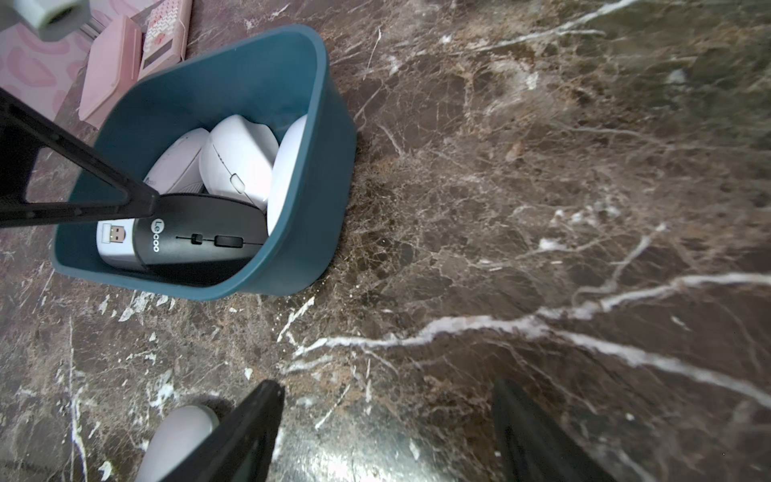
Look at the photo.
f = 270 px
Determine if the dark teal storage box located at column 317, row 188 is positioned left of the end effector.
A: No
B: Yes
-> B
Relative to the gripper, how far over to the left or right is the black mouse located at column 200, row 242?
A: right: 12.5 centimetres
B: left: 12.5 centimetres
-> B
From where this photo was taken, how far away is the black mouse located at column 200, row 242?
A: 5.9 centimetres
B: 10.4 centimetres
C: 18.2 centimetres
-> C
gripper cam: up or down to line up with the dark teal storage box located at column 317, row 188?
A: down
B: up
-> B
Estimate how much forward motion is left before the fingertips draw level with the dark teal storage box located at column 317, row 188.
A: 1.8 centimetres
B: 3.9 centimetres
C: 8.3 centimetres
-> C
